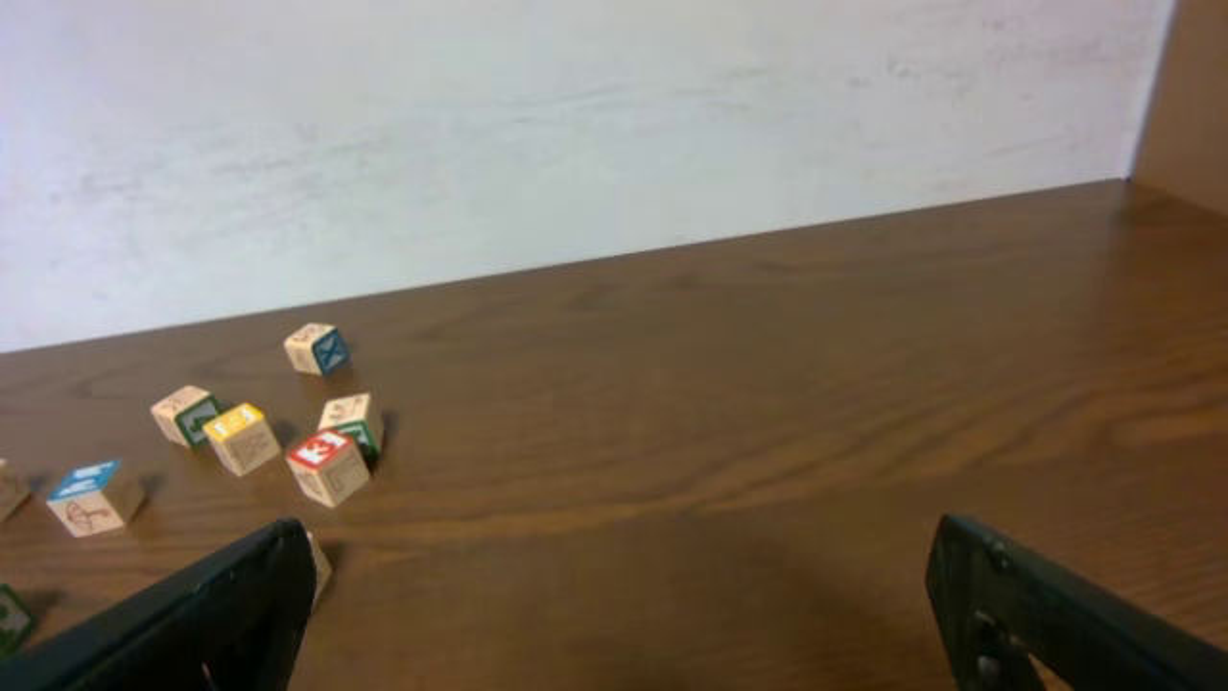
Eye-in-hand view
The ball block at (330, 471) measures 0.036 m across.
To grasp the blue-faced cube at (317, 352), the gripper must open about 0.042 m.
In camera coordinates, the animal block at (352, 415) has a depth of 0.382 m.
